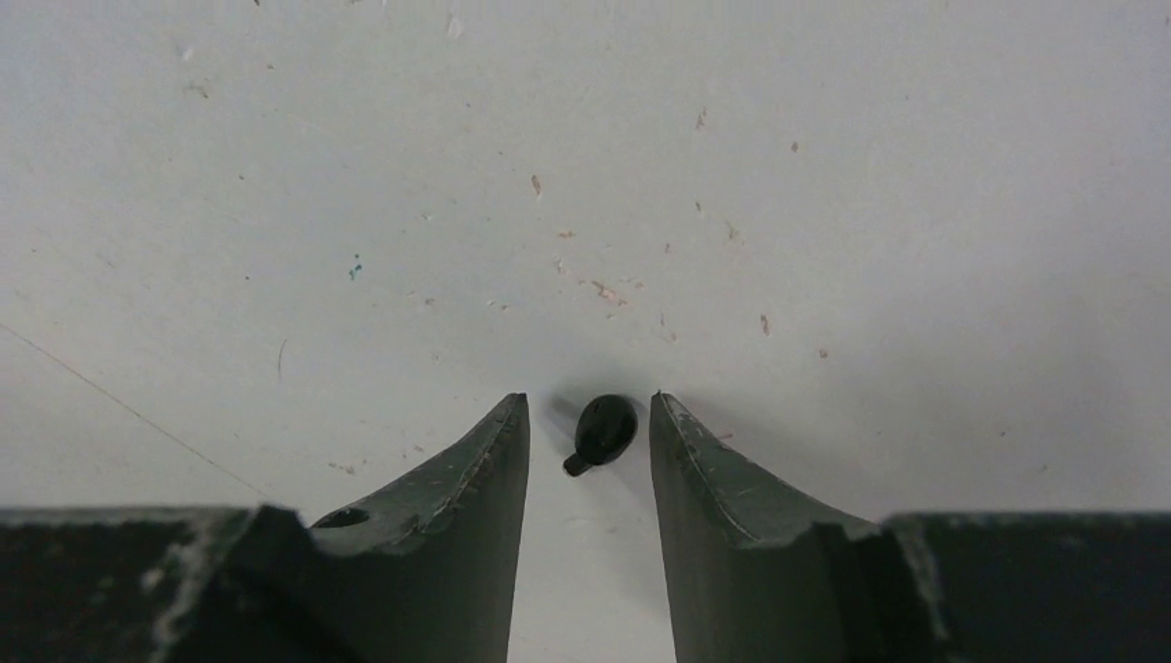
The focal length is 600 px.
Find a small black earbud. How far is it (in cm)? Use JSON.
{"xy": [608, 424], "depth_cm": 15.2}
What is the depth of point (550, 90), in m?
0.11
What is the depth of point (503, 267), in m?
0.14
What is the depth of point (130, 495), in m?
0.19
